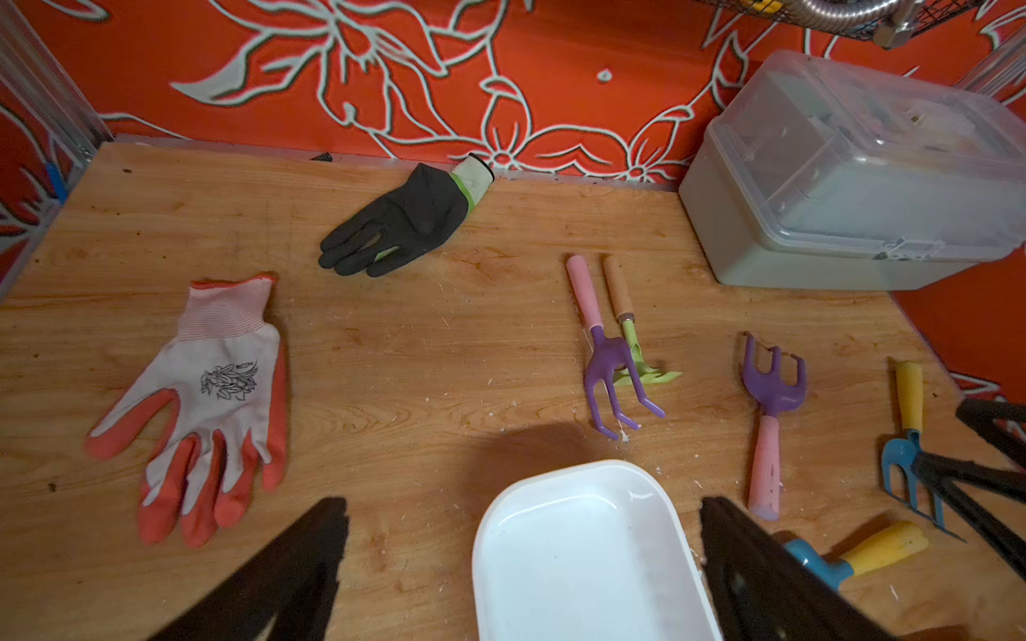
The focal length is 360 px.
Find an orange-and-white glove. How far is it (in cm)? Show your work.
Pixel: (215, 372)
Edge pixels: (147, 367), (284, 461)
Size in the image = sqrt((284 - 147)**2 + (461 - 367)**2) = 166 px
Physical size ~ 14.0 cm
Distance = focal length * physical size / size in the image = 360 * 14.0 / 166 = 30.4 cm
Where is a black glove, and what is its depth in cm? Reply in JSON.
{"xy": [414, 217], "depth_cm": 43.2}
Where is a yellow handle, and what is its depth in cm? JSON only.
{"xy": [899, 541], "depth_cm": 36.2}
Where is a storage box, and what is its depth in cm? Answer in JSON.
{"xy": [856, 174], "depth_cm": 36.6}
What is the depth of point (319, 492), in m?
0.295
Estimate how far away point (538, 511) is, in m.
0.320
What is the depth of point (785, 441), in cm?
41.6
